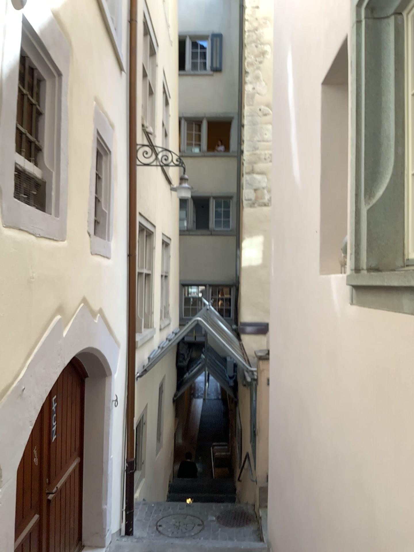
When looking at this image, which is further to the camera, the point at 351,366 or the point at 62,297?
the point at 62,297

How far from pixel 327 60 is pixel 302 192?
0.88 m

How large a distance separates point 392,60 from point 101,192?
2.72 meters

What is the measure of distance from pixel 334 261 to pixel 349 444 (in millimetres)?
1001

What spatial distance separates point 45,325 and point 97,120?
2000 millimetres

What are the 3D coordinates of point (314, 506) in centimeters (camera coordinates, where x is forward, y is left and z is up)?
(283, -65, -142)

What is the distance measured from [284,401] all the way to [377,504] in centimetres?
231

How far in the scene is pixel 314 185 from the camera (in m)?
2.95

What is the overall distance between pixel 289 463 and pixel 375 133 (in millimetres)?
2767

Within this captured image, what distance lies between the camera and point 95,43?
3.85 m

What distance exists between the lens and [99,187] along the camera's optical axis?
4086 millimetres

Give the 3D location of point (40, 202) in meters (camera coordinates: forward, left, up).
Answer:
(2.70, 0.97, 0.42)

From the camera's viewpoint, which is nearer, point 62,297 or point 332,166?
point 332,166

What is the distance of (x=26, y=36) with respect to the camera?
99.5 inches

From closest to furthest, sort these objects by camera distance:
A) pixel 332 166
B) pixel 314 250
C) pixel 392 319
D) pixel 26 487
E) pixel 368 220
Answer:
pixel 392 319 < pixel 368 220 < pixel 332 166 < pixel 314 250 < pixel 26 487

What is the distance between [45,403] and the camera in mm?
3416

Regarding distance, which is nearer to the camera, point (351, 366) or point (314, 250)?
point (351, 366)

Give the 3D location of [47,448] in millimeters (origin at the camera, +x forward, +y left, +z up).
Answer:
(3633, 1257, -1364)

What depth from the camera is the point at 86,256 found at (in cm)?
369

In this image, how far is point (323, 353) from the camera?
8.95 feet

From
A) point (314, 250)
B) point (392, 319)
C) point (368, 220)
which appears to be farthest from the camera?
point (314, 250)

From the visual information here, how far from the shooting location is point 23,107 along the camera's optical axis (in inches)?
98.9

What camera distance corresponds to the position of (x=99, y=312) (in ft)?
13.4
